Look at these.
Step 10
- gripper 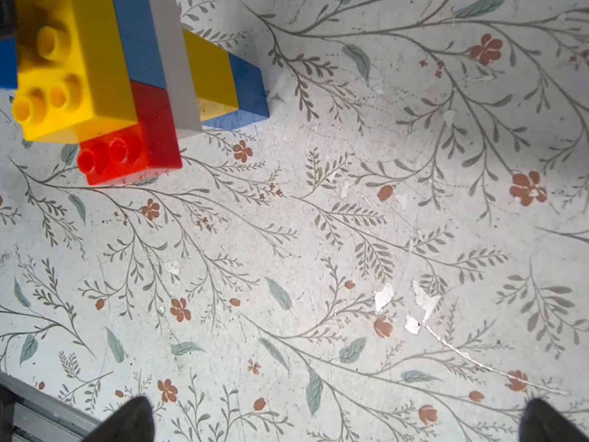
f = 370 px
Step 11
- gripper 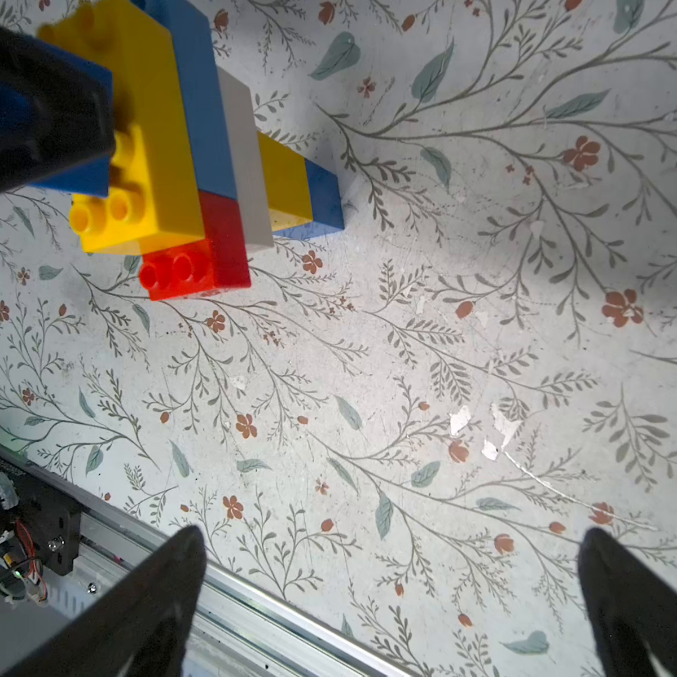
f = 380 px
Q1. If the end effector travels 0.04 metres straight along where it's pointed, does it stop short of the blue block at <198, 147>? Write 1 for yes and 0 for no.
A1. 1

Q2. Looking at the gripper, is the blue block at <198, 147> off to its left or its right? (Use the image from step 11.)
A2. Left

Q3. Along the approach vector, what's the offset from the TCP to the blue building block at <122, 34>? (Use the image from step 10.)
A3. 0.087 metres

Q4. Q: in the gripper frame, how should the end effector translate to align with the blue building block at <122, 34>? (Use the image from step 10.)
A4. Left 0.082 metres and up 0.079 metres

